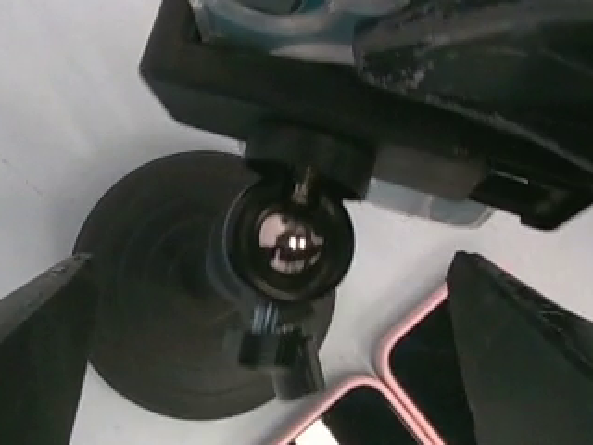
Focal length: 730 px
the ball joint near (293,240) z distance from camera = 6.0 inches
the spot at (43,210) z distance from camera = 12.2 inches
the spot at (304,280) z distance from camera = 6.1 inches
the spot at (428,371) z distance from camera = 12.6 inches
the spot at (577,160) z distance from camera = 4.3 inches
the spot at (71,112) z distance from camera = 12.5 inches
